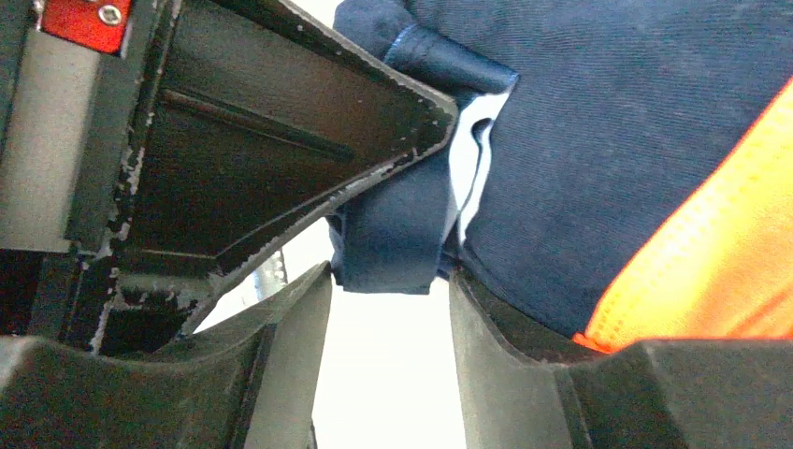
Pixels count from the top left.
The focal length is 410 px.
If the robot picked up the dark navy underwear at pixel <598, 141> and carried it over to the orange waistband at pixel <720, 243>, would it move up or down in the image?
down
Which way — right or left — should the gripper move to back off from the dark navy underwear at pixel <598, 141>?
left
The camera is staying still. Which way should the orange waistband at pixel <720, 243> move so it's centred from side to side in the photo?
left
